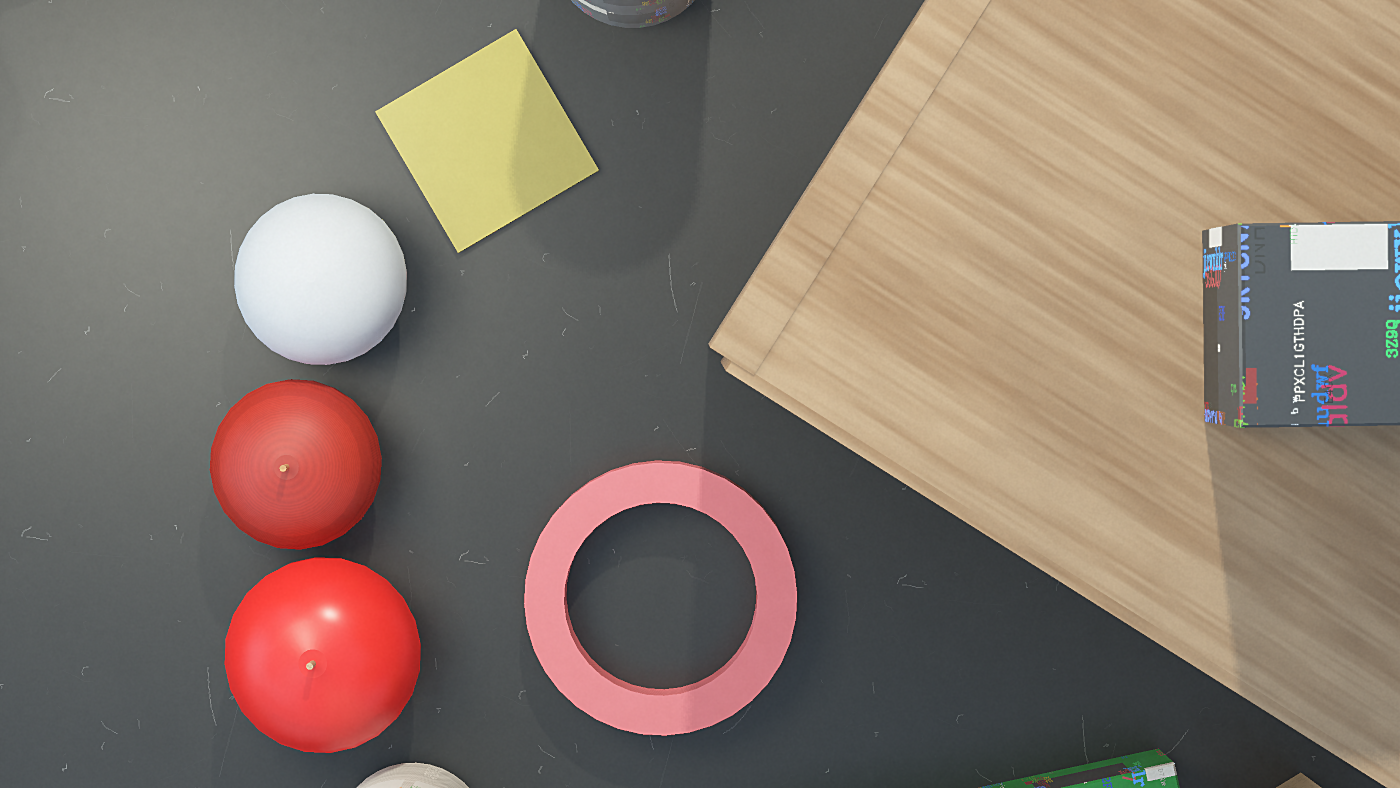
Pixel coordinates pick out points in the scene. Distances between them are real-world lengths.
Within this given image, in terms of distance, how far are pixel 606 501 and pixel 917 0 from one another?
23.5cm

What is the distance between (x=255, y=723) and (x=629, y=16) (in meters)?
0.31

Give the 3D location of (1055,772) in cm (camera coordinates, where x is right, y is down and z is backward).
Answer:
(14.2, 15.1, -133.9)

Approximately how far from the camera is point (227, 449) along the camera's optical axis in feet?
4.23

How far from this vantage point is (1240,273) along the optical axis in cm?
96.2

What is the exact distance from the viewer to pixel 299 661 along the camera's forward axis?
4.179ft

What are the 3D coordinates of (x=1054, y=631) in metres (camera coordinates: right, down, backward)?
(0.142, 0.095, -1.343)

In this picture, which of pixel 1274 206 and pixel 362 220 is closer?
pixel 1274 206

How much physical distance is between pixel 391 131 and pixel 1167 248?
409 mm

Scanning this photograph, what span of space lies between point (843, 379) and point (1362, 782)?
41.5cm

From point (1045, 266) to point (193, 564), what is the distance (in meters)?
0.45

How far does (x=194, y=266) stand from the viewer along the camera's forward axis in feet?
4.40

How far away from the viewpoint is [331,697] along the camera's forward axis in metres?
1.28

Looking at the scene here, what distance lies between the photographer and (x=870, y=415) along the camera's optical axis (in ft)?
3.39

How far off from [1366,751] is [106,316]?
0.56 meters

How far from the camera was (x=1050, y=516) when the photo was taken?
1033 mm

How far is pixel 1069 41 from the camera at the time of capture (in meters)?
1.03

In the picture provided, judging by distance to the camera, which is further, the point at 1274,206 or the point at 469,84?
the point at 469,84

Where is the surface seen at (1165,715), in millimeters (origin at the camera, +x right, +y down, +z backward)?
(186, 129, -1344)

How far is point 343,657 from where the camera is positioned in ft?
4.18
